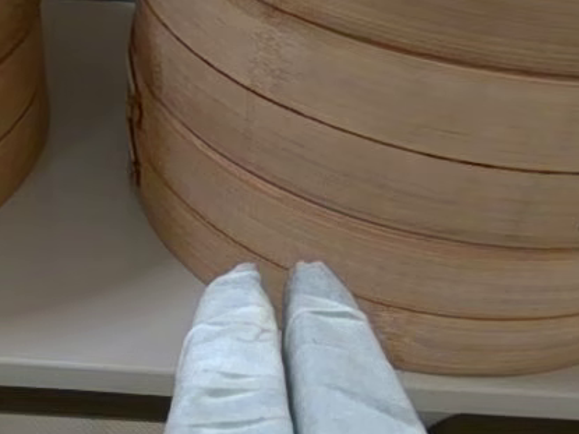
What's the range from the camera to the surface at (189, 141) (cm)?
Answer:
31.6
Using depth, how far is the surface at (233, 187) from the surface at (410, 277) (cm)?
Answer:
6.7
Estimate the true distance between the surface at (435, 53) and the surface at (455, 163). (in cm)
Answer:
3.2
